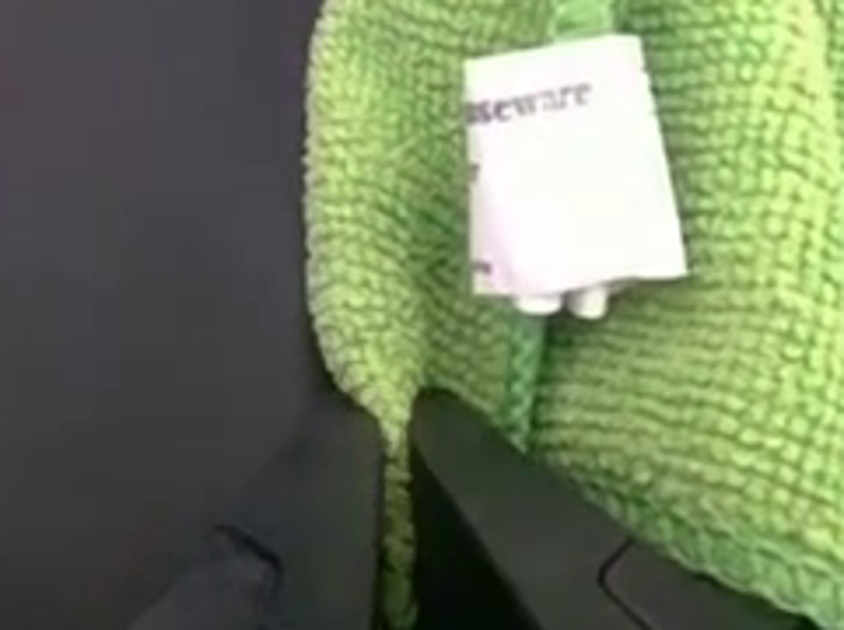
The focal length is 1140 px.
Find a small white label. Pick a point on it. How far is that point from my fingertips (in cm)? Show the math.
Where the fingertips would meet: pixel (402, 429), depth ≈ 10.9 cm
Small white label: pixel (569, 180), depth ≈ 10.2 cm
Ahead = object depth - fingertip depth = 10.2 - 10.9 = -0.7 cm
Right of the fingertips ≈ 1.4 cm
Down from the fingertips ≈ -2.4 cm
Straight-line distance = √(ahead² + right² + down²) = √((-0.7)² + 1.4² + (-2.4)²) = 2.9 cm
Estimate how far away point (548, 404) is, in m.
0.106
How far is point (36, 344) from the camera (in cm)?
11.9
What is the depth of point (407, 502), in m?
0.094
